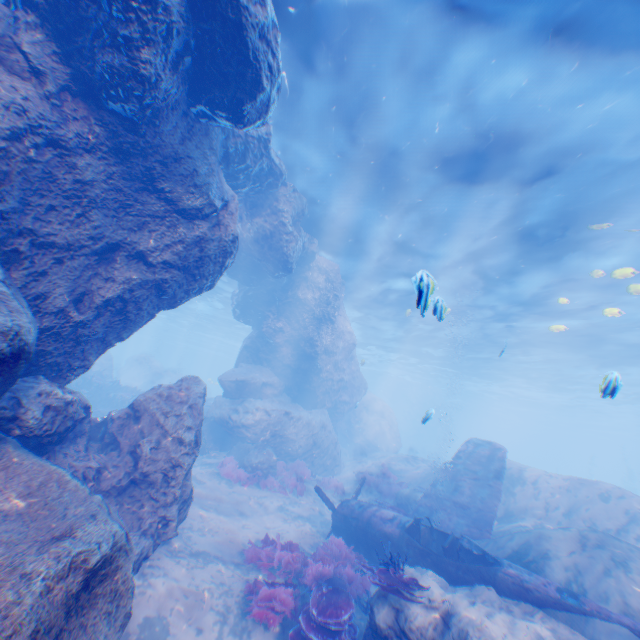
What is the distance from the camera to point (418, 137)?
10711 millimetres

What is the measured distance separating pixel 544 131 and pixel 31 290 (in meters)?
13.3

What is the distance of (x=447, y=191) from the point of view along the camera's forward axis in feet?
41.7

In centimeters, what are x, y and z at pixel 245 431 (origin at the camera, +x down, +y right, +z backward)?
(570, -381, -1636)

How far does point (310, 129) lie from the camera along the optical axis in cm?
1138

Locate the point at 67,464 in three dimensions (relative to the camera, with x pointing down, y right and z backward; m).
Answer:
(2.84, -4.96, -6.29)

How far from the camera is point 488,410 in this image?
7169 cm

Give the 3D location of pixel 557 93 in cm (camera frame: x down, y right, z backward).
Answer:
(-604, 634, -854)

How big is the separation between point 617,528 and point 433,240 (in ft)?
41.4

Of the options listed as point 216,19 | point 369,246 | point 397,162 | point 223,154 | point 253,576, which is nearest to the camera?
point 216,19

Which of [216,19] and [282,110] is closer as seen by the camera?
[216,19]

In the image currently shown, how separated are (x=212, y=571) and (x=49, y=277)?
24.2ft

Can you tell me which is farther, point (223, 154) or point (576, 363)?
point (576, 363)

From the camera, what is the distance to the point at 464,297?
69.6 ft

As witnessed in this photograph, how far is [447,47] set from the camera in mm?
8109

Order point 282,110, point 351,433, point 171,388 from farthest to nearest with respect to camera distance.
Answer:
point 351,433
point 282,110
point 171,388

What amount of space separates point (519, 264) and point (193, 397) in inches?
642

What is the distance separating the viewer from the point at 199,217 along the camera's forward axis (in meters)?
7.82

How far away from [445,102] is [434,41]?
1.71 m

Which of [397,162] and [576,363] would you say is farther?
[576,363]

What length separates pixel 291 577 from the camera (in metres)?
8.22

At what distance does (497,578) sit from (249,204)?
14235 mm

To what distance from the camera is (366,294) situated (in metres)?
24.4
